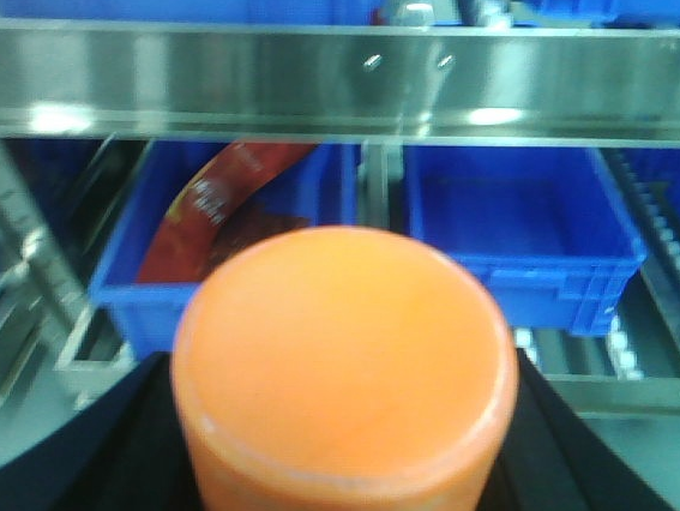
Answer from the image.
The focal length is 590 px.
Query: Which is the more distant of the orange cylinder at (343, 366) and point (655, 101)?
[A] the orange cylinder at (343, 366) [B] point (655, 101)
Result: [B] point (655, 101)
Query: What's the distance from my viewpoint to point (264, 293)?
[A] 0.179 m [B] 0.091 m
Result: [B] 0.091 m
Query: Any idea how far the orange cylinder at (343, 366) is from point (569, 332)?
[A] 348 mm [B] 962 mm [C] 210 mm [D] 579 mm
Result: [B] 962 mm
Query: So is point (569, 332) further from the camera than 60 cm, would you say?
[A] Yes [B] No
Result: [A] Yes
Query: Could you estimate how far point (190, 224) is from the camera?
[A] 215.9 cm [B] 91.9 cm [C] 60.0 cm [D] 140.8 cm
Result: [B] 91.9 cm
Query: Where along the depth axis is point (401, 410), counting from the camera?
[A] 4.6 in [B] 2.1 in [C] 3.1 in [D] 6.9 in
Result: [C] 3.1 in
